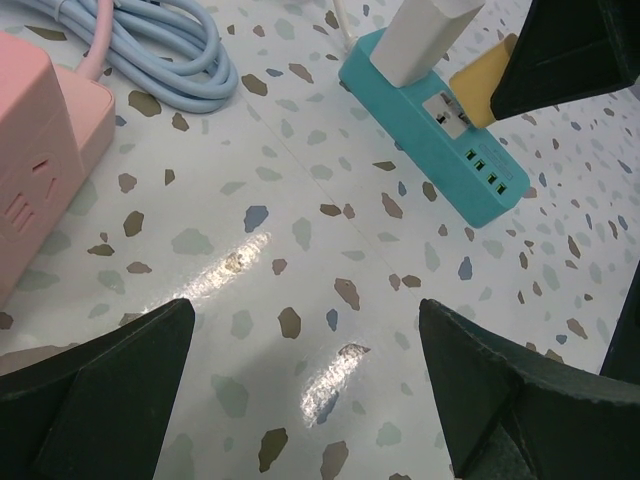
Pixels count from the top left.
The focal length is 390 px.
### What depth does the camera see pixel (292, 348) at?
195 mm

### What's the depth to pixel (352, 104)?
284 mm

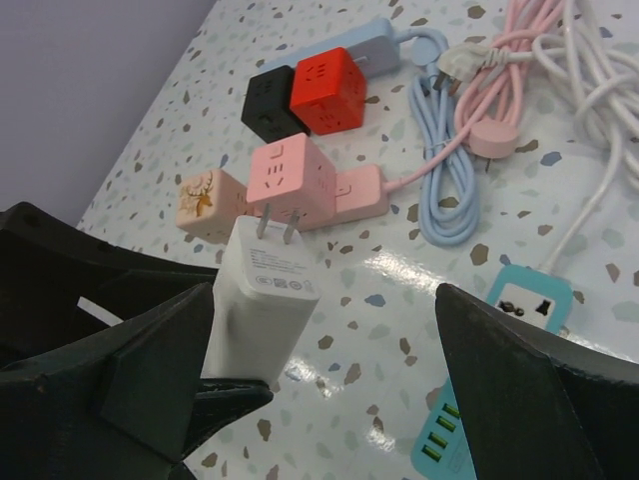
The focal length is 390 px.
### What depth does the camera see pixel (124, 21) at?
645 mm

### What's the depth to pixel (270, 412)?
364 mm

